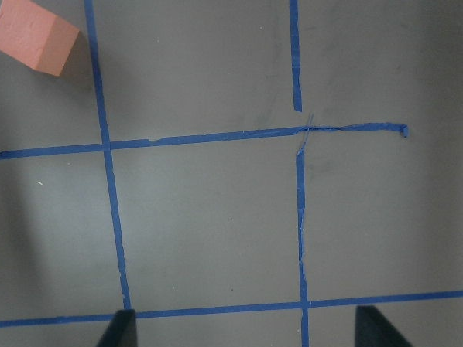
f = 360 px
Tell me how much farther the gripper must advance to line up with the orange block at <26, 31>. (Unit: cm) That'd be 23.6 centimetres.
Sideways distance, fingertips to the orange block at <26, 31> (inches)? From here, 8.4 inches to the left.
